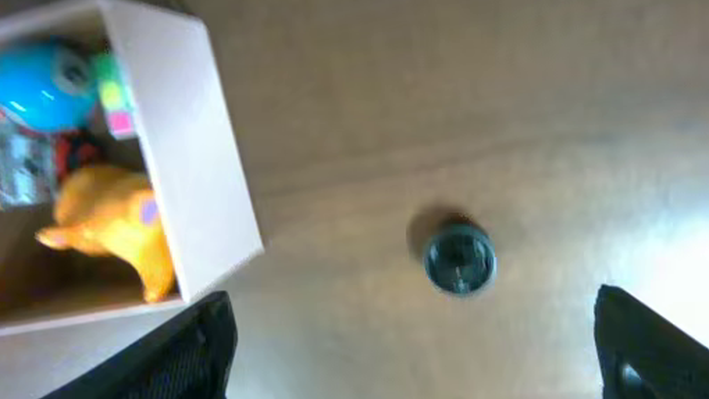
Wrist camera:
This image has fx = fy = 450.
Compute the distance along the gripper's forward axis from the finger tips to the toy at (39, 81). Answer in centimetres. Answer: about 19.9 cm
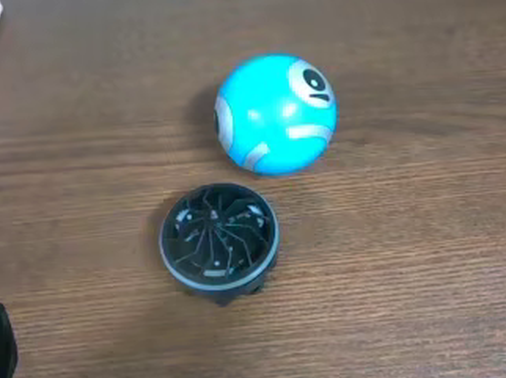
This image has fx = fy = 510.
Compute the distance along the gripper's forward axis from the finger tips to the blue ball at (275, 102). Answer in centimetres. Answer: about 14.7 cm
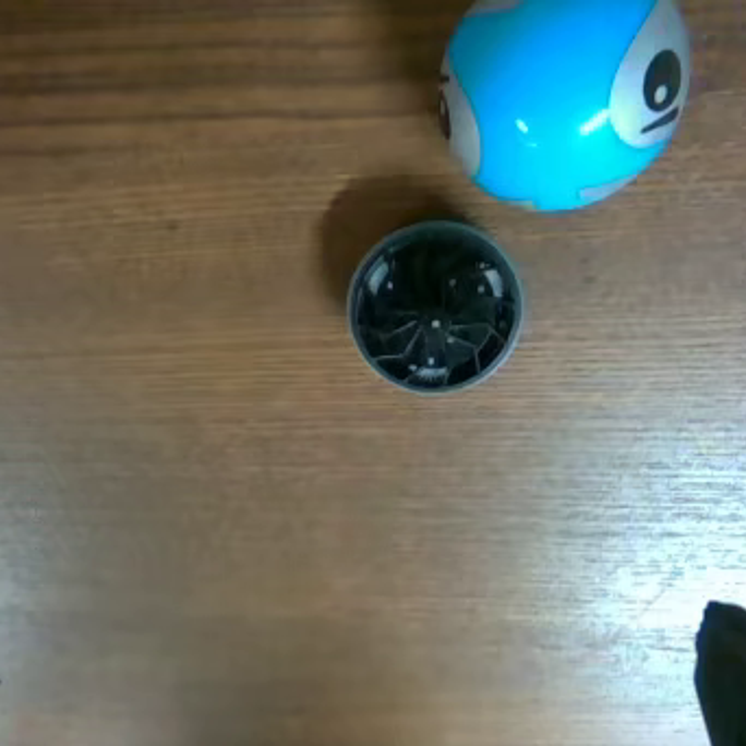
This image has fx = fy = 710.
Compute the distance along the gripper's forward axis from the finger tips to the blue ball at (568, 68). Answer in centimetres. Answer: about 10.2 cm
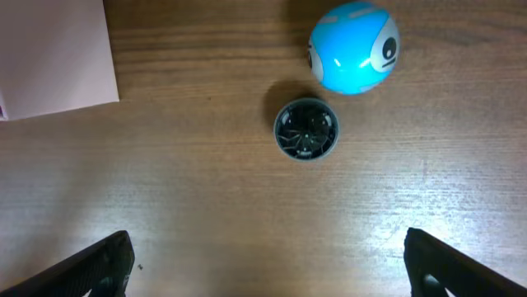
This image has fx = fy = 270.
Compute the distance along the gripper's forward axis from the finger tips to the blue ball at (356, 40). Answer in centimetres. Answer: about 10.4 cm
